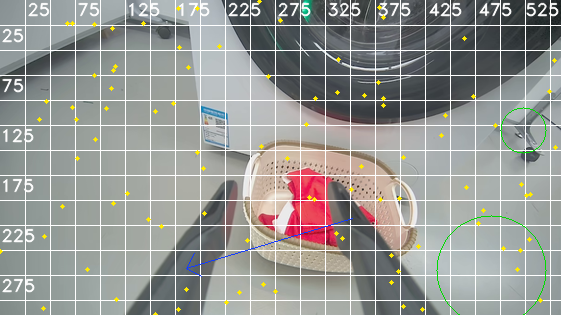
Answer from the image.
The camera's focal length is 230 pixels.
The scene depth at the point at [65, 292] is 29 centimetres.
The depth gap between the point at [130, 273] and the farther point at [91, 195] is 6 centimetres.
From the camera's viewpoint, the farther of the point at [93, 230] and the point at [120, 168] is the point at [120, 168].
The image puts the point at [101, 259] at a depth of 33 centimetres.
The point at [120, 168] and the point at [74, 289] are 22 centimetres apart.
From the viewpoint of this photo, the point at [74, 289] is 30 centimetres away.
